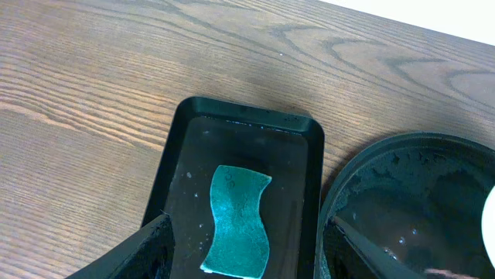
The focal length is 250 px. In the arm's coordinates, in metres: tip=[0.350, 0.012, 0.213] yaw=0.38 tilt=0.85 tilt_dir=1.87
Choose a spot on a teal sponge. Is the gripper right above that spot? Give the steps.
Teal sponge: at (239, 221)
Going straight down, the gripper lands at: (231, 237)
Offset right in the picture ~ 0.008 m
Offset up in the picture ~ 0.017 m
Picture right, in the arm's axes = (cos(yaw), sin(yaw)) = (cos(0.38), sin(0.38)) = (0.929, 0.371)
Picture up, in the arm's axes = (-sin(yaw), cos(yaw)) = (-0.371, 0.929)
Move = offset right * picture right + offset up * picture up = 0.008 * (0.929, 0.371) + 0.017 * (-0.371, 0.929) = (0.001, 0.019) m
Goal = tip + move = (0.350, 0.012) + (0.001, 0.019) = (0.351, 0.031) m
Distance to move = sqrt(0.001**2 + 0.019**2) = 0.019 m
Lined up (within 0.02 m)? 0.019 < 0.02, so yes
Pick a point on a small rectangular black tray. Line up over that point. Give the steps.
Small rectangular black tray: at (192, 155)
Going straight down, the gripper lands at: (231, 237)
Offset right in the picture ~ -0.052 m
Offset up in the picture ~ 0.101 m
Picture right, in the arm's axes = (cos(yaw), sin(yaw)) = (cos(0.38), sin(0.38)) = (0.929, 0.371)
Picture up, in the arm's axes = (-sin(yaw), cos(yaw)) = (-0.371, 0.929)
Move = offset right * picture right + offset up * picture up = -0.052 * (0.929, 0.371) + 0.101 * (-0.371, 0.929) = (-0.086, 0.075) m
Goal = tip + move = (0.350, 0.012) + (-0.086, 0.075) = (0.264, 0.087) m
Distance to move = sqrt((-0.086)**2 + 0.075**2) = 0.114 m
Lined up before the move (within 0.02 m)? 0.114 >= 0.02, so no
